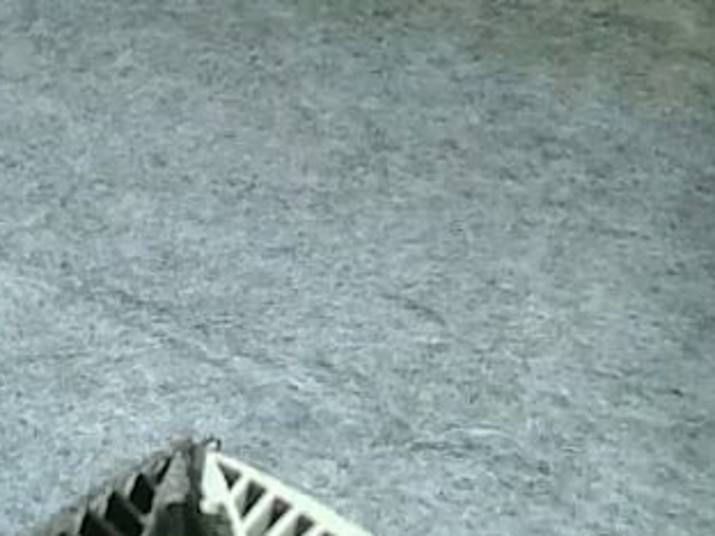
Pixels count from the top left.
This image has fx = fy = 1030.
distance camera the spot at pixel 154,225
Tell me briefly. The z-distance from the camera to the spot at pixel 154,225 is 10.5 inches.
distance camera the spot at pixel 555,230
Tell me briefly. The z-distance from the camera to the spot at pixel 555,230 is 11.1 inches.
distance camera the spot at pixel 461,53
Tell me briefly. The z-distance from the camera to the spot at pixel 461,53 is 13.0 inches.
distance camera the spot at pixel 587,264
Tell me briefly. The z-distance from the camera to the spot at pixel 587,264 is 10.8 inches.
distance camera the spot at pixel 120,161
Tell me briefly. The z-distance from the camera to the spot at pixel 120,161 is 11.1 inches.
